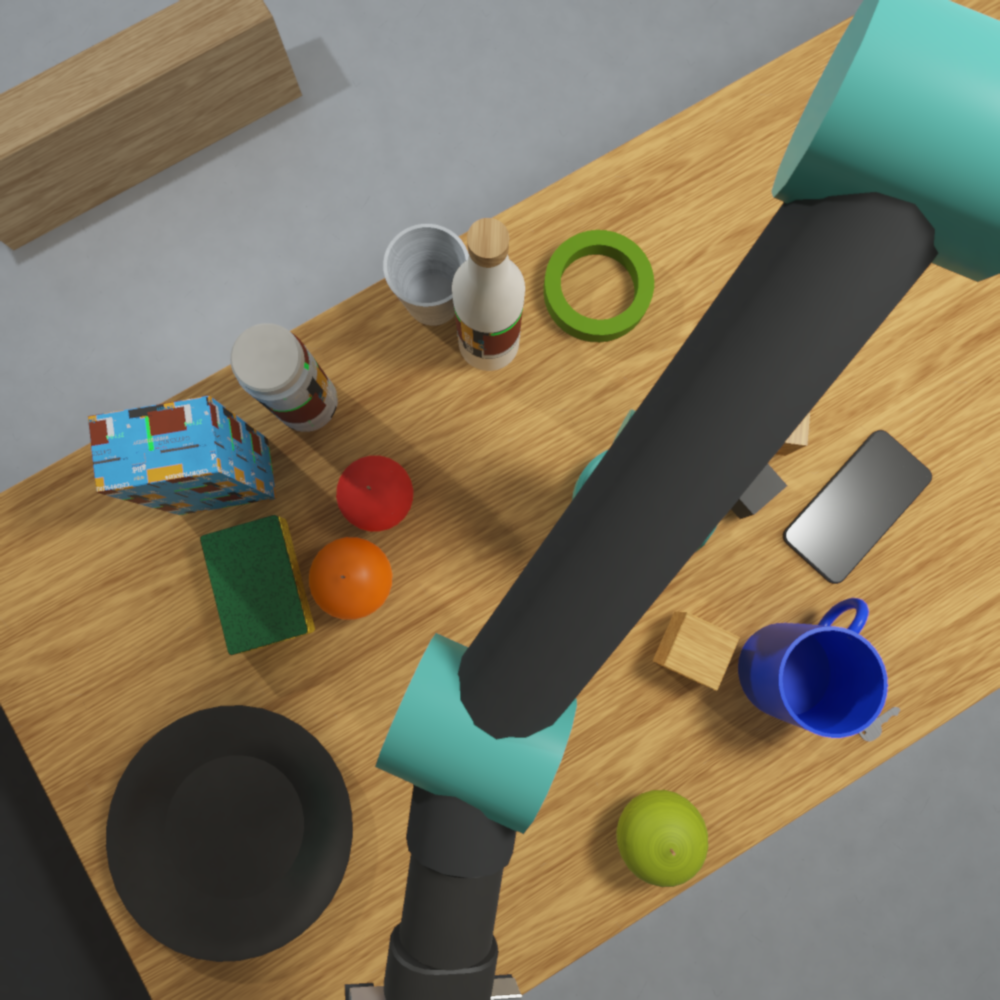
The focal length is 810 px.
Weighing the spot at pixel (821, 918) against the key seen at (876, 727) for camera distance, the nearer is the key seen at (876, 727).
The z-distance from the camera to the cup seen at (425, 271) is 0.796 m.
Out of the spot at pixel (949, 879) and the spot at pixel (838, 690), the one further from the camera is the spot at pixel (949, 879).
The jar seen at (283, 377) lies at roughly 0.640 m from the camera.
